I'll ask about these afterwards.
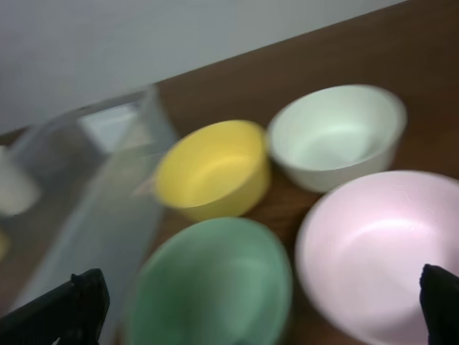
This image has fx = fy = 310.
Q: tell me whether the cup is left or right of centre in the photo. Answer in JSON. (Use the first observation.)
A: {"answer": "right"}
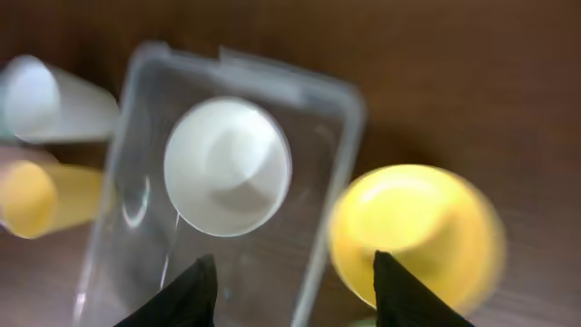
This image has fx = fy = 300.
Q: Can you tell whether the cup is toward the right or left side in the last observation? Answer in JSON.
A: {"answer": "left"}
